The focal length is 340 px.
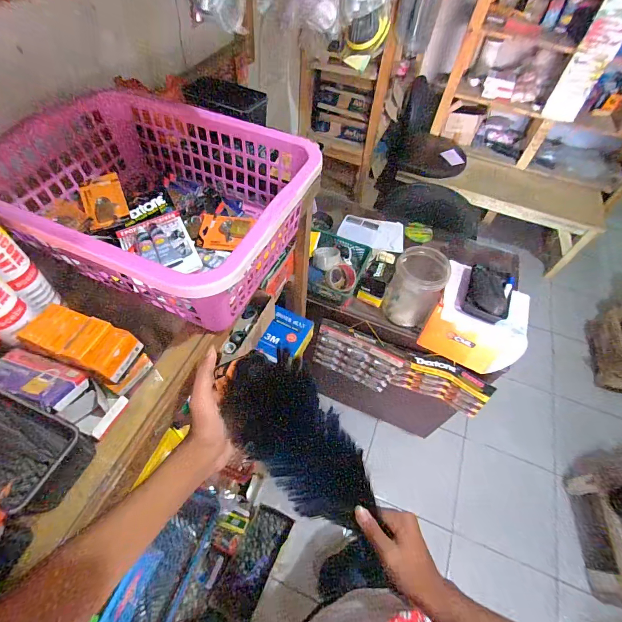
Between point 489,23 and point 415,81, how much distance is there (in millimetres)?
468

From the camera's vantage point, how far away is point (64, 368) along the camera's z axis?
1.245 ft

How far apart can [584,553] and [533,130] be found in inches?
89.35

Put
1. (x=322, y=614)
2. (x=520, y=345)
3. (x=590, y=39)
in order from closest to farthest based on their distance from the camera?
(x=322, y=614) → (x=520, y=345) → (x=590, y=39)

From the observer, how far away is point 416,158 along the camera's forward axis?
7.632 ft

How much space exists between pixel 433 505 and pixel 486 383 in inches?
37.52

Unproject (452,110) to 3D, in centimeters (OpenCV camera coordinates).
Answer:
(92.3, -130.2, 220.7)

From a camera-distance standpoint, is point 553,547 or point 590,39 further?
point 590,39

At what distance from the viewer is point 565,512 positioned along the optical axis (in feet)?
4.577

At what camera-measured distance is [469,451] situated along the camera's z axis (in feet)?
5.213

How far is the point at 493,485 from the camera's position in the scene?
1.532 meters

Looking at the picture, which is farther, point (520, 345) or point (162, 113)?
point (520, 345)

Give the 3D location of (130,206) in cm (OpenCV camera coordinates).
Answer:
(-27.9, -16.3, 52.7)

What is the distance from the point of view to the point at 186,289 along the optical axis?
1.180 feet

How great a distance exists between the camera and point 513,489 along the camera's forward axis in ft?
4.884

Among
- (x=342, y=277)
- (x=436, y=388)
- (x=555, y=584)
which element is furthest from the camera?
(x=555, y=584)

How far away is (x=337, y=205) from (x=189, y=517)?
154.3 centimetres

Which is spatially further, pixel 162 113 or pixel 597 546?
pixel 597 546

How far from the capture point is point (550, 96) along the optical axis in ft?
6.482

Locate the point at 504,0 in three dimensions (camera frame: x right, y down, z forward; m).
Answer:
(1.053, -1.689, 1.843)

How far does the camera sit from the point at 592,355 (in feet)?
6.675

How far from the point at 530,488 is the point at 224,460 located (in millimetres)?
1595

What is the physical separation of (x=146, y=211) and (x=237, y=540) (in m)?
1.225
